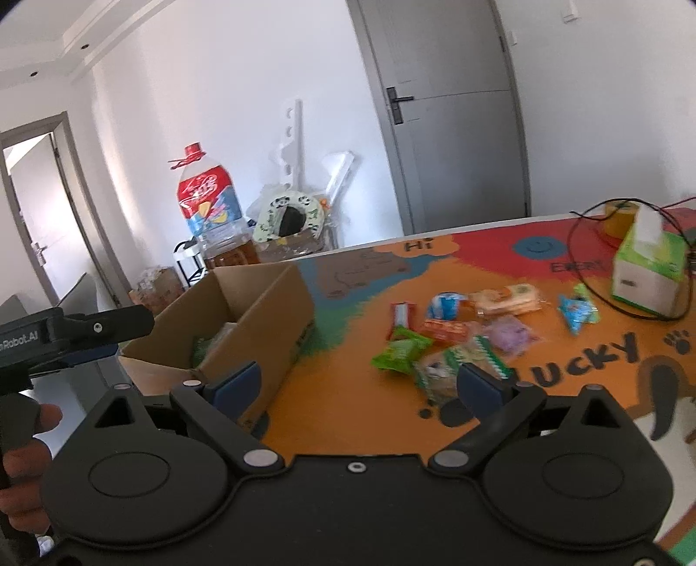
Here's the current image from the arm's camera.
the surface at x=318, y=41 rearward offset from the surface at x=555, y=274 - 1.11 m.
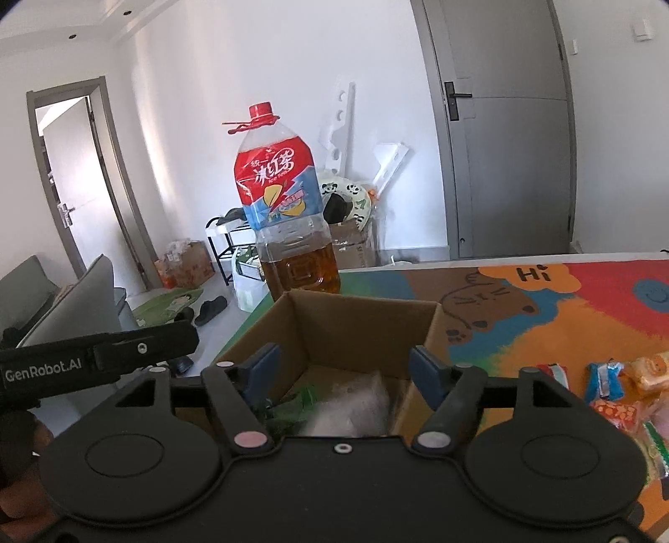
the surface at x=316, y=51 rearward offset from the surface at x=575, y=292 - 1.14 m.
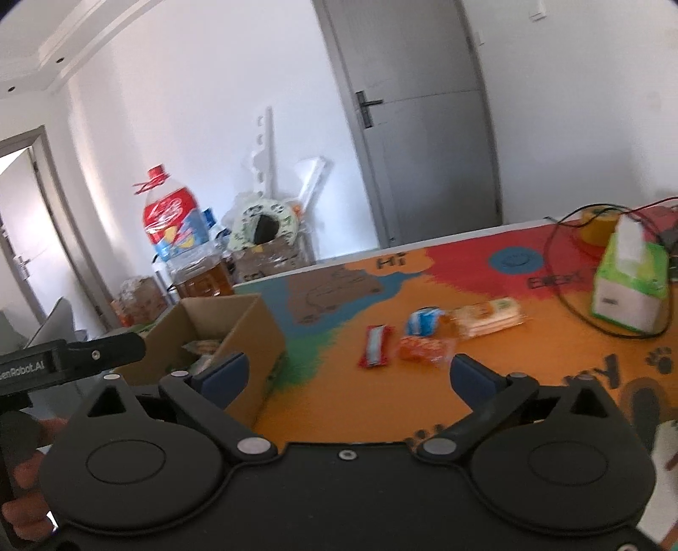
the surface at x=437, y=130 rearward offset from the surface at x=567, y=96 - 0.92 m.
